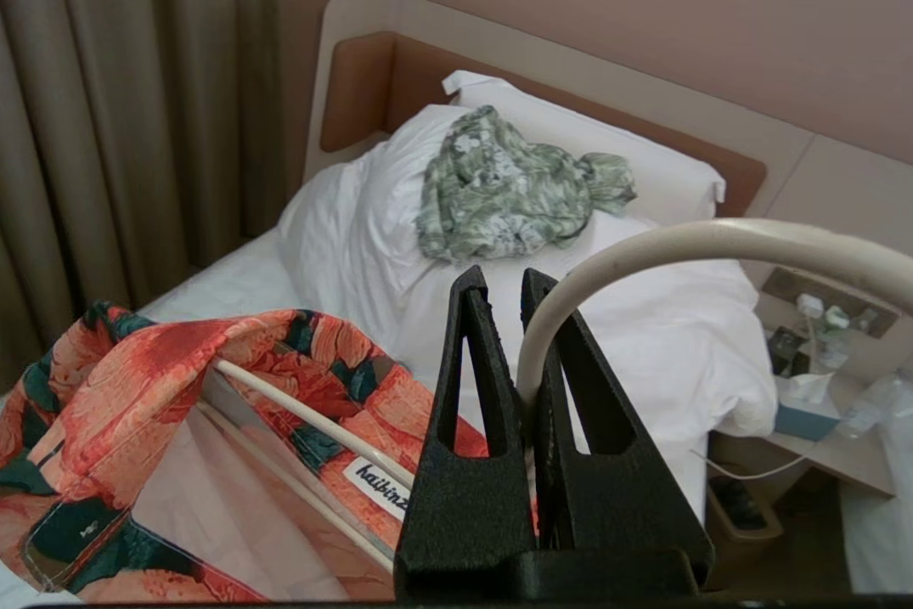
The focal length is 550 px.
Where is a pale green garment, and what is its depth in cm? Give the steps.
Pixel: (510, 190)
Opposite edges: (425, 168), (582, 230)
Apparent size = √((582 - 425)² + (230 - 168)²) = 169 px
Actual size ≈ 31.3 cm
Distance from the camera = focal length × actual size / apparent size = 550 × 31.3 / 169 = 101.9 cm
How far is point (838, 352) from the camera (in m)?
1.57
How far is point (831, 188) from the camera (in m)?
1.42
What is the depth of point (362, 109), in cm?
155.0
